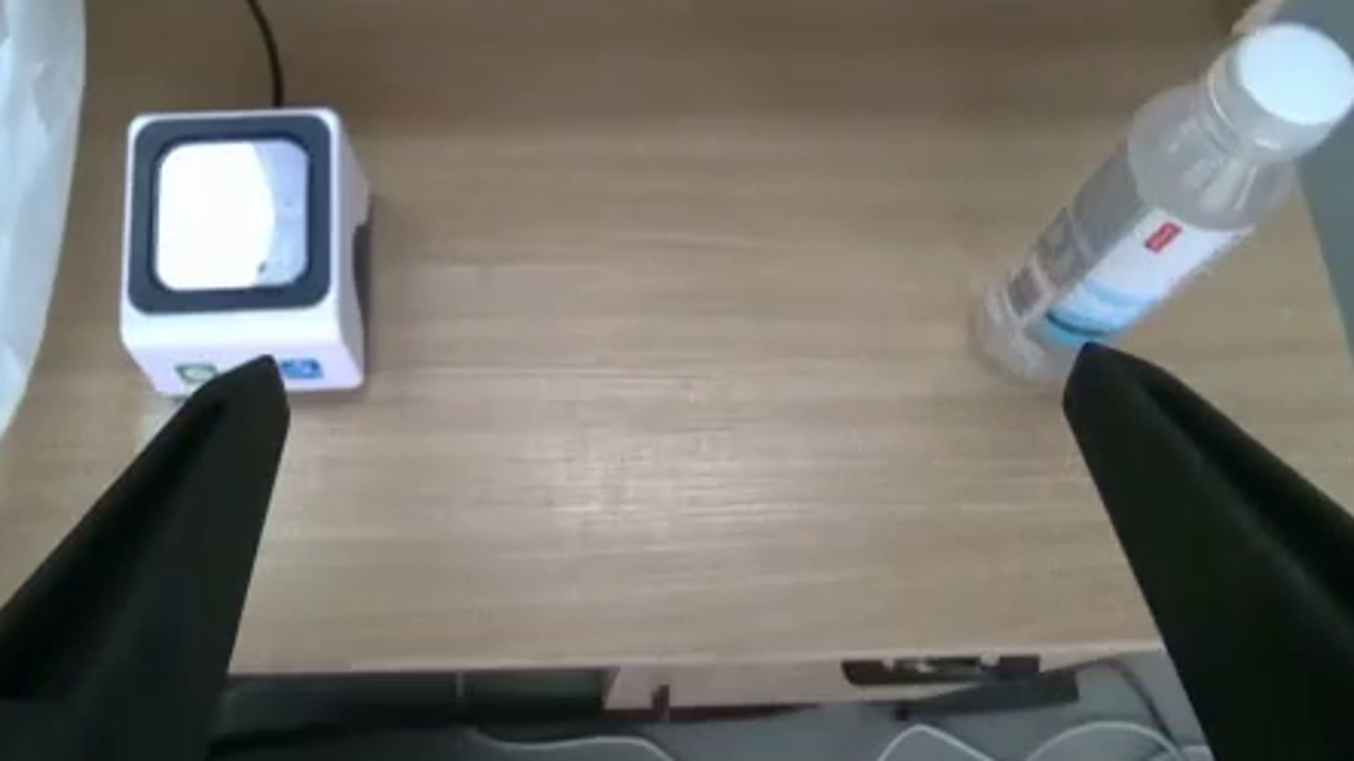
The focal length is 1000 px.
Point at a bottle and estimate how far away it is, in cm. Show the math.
Position in the image: (1196, 178)
Edges: (1115, 154), (1217, 256)
Size in pixels = sqrt((1217 - 1115)**2 + (256 - 154)**2) = 144 px
True size ~ 5.0 cm
Distance from the camera = focal length * true size / size in pixels = 1000 * 5.0 / 144 = 34.7 cm
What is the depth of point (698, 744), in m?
1.13
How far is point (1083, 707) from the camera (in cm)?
116.4
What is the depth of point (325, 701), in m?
1.12
